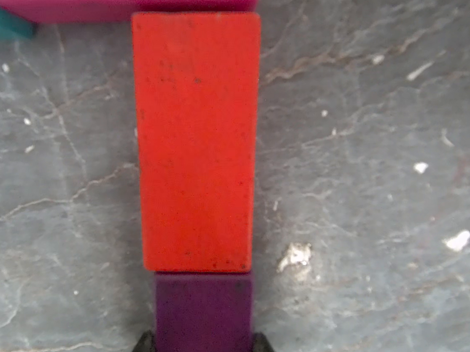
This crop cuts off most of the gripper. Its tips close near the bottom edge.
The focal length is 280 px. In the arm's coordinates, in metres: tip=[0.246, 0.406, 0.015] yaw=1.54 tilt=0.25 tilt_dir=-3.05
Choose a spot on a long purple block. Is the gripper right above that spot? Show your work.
Long purple block: at (203, 331)
Where the gripper would land: (211, 344)
Offset right in the picture ≈ -0.001 m
Offset up in the picture ≈ 0.015 m
Picture right, in the arm's axes = (cos(yaw), sin(yaw)) = (cos(1.54), sin(1.54)) = (0.031, 1.000)
Picture up, in the arm's axes = (-sin(yaw), cos(yaw)) = (-1.000, 0.031)
Move = offset right × picture right + offset up × picture up = -0.001 × (0.031, 1.000) + 0.015 × (-1.000, 0.031) = (-0.015, -0.001) m
New position = tip + move = (0.246, 0.406) + (-0.015, -0.001) = (0.231, 0.405) m
Length of the move = √((-0.015)² + (-0.001)²) = 0.015 m
Lined up (within 0.02 m)? 0.015 < 0.02, so yes
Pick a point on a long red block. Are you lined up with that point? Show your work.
Long red block: at (211, 178)
Where the gripper would land: (211, 344)
Offset right in the picture ≈ 0.000 m
Offset up in the picture ≈ 0.056 m
Picture right, in the arm's axes = (cos(yaw), sin(yaw)) = (cos(1.54), sin(1.54)) = (0.031, 1.000)
Picture up, in the arm's axes = (-sin(yaw), cos(yaw)) = (-1.000, 0.031)
Move = offset right × picture right + offset up × picture up = 0.000 × (0.031, 1.000) + 0.056 × (-1.000, 0.031) = (-0.056, 0.002) m
New position = tip + move = (0.246, 0.406) + (-0.056, 0.002) = (0.190, 0.408) m
Length of the move = √((-0.056)² + 0.002²) = 0.056 m
Lined up (within 0.02 m)? 0.056 ≥ 0.02, so no
